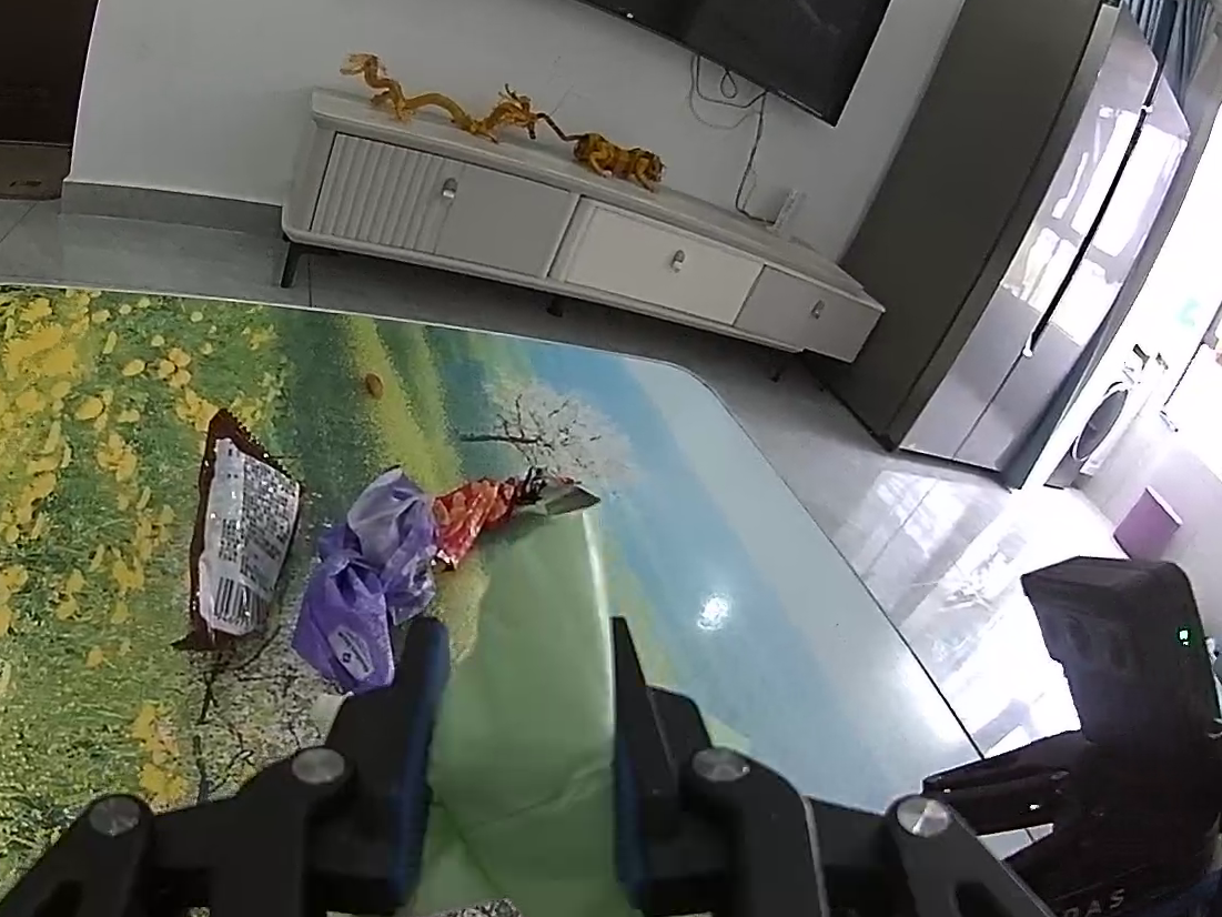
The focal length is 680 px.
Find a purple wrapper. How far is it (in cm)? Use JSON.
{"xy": [372, 574], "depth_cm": 24.9}
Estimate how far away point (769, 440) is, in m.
1.74
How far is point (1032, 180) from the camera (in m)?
1.50
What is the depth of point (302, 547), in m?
0.28
